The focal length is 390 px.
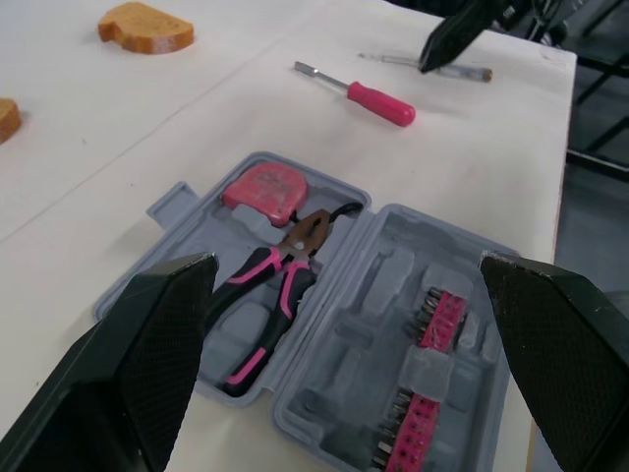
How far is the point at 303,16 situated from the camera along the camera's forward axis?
0.596m

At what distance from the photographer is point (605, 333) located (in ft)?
0.203

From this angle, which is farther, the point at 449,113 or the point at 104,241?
the point at 449,113

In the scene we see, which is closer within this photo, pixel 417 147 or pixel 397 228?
pixel 397 228

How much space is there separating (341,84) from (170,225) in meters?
0.286

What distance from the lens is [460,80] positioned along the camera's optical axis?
510mm

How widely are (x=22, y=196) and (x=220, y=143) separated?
17.4 cm

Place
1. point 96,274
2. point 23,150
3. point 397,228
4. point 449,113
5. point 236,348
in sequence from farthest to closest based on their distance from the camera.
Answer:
point 449,113, point 23,150, point 397,228, point 96,274, point 236,348

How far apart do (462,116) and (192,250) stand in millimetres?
348

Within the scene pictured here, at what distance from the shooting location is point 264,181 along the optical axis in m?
0.329

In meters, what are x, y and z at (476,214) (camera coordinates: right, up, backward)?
(0.146, 0.018, -0.352)

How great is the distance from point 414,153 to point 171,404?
374 mm

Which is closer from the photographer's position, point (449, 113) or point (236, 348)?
point (236, 348)

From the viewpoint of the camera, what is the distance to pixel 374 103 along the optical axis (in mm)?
440

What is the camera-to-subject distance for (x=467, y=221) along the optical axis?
345 mm

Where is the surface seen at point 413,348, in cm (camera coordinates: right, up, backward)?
(6.3, -7.3, -25.0)

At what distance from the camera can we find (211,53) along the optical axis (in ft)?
1.649

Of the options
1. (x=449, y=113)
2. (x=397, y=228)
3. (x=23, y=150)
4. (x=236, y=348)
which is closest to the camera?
(x=236, y=348)

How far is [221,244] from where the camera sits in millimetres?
295

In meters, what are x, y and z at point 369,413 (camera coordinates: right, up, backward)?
(0.032, -0.105, -0.228)

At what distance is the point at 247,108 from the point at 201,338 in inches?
14.96

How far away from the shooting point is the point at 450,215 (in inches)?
13.69

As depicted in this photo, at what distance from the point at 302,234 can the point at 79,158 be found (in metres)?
0.225
